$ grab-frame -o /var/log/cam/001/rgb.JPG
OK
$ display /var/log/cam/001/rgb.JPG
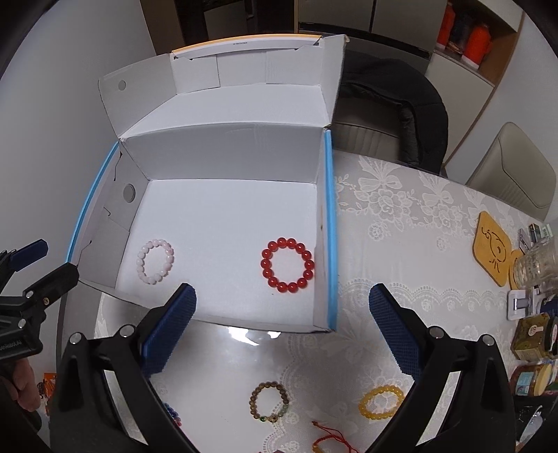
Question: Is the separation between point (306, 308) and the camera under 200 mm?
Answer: Nope

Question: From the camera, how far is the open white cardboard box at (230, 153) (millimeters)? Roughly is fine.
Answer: 294 mm

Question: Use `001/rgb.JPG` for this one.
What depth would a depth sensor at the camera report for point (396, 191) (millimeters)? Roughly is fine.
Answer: 345 mm

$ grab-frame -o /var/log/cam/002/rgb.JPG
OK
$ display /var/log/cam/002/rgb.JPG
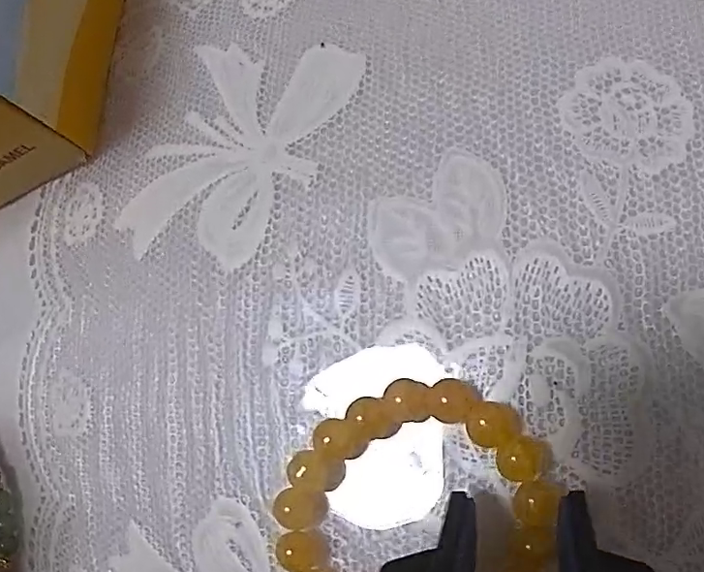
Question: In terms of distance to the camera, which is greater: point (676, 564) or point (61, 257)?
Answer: Point (61, 257)

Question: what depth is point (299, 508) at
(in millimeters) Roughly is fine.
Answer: 135 mm

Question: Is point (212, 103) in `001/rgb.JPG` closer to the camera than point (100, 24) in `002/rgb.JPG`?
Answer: Nope

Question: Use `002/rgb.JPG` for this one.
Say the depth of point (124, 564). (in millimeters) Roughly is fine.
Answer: 153 mm

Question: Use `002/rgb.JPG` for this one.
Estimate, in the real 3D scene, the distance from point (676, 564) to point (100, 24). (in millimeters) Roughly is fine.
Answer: 244 mm

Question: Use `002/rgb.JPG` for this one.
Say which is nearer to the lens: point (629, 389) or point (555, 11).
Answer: Point (629, 389)

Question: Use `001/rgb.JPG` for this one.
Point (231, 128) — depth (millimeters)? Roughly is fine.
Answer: 252 mm

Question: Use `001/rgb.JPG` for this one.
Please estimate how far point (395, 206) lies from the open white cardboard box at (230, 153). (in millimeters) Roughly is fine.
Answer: 281 mm

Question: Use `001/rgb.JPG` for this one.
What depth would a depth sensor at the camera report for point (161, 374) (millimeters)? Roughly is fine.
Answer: 223 mm

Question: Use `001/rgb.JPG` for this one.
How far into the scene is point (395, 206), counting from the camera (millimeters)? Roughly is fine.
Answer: 333 mm

